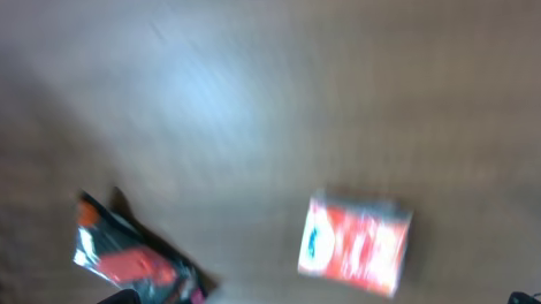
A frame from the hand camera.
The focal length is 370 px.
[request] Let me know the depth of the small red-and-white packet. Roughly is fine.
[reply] Approximately 25 cm.
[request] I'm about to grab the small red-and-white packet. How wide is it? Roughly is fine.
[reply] About 7 cm.
